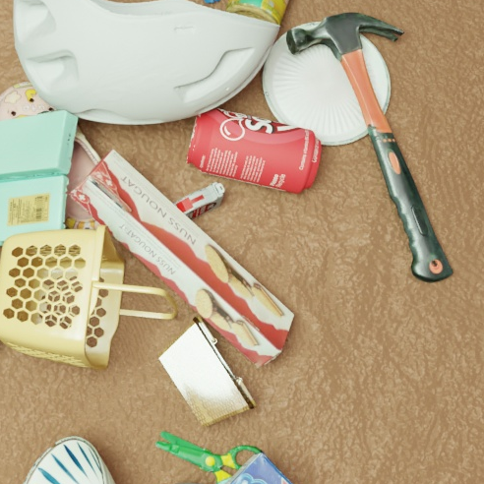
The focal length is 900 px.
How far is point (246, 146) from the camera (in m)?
0.986
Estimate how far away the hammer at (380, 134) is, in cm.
105.3
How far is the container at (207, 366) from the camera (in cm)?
96.6
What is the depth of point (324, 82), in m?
1.077
